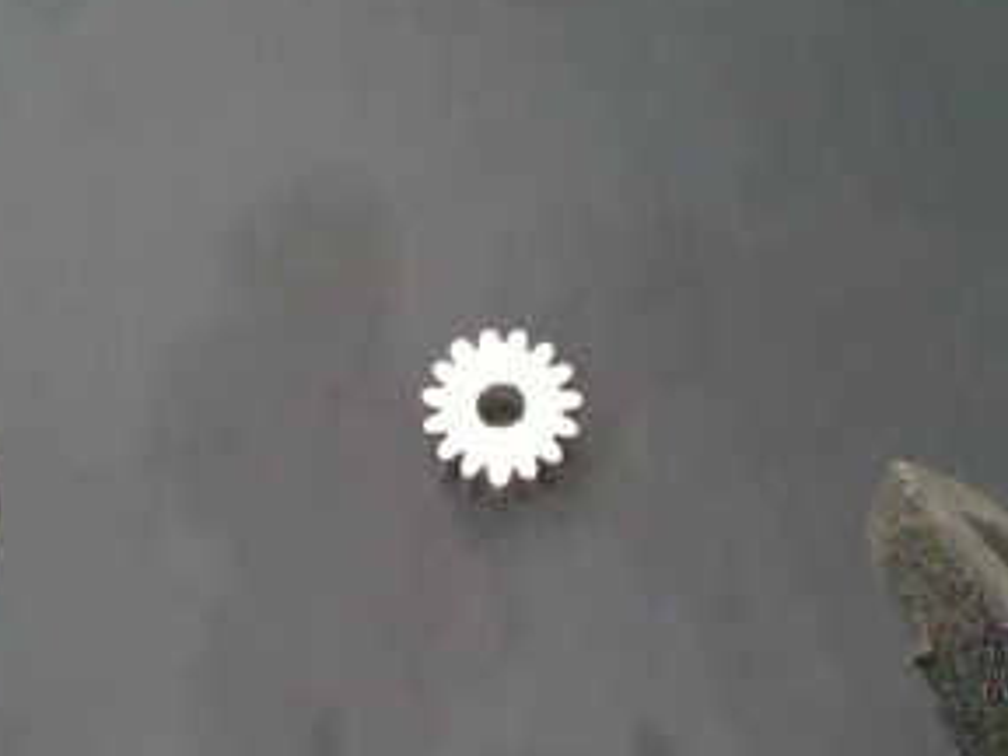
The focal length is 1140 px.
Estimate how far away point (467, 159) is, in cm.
41.8
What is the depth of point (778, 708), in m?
0.370
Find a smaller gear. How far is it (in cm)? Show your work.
Location: (498, 421)
Edges: (492, 487), (509, 334)
Size in the image = √((509 − 492)² + (487 − 334)²) = 154 px
Real size ≈ 5.1 cm
Distance = focal length × real size / size in the image = 1140 × 5.1 / 154 = 37.8 cm
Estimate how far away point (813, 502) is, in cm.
38.0
